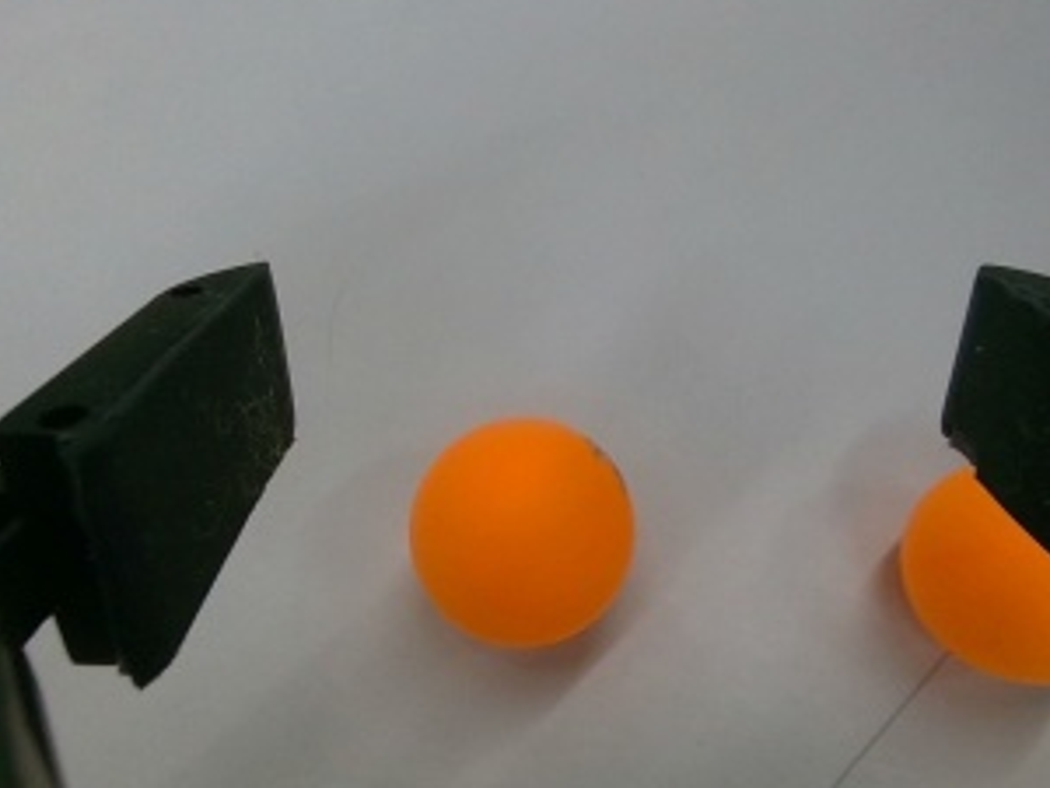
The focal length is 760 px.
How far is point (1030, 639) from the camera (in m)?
0.126
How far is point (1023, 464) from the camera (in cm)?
8.5
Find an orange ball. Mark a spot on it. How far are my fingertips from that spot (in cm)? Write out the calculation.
Where the fingertips would meet: at (603, 335), depth ≈ 10.8 cm
Orange ball: at (523, 516), depth ≈ 12.2 cm
Ahead = object depth − fingertip depth = 12.2 − 10.8 = 1.4 cm
Right of the fingertips ≈ -1.2 cm
Down from the fingertips ≈ 2.8 cm
Total distance = √(ahead² + right² + down²) = √(1.4² + (-1.2)² + 2.8²) = 3.4 cm
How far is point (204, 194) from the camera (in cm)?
19.4
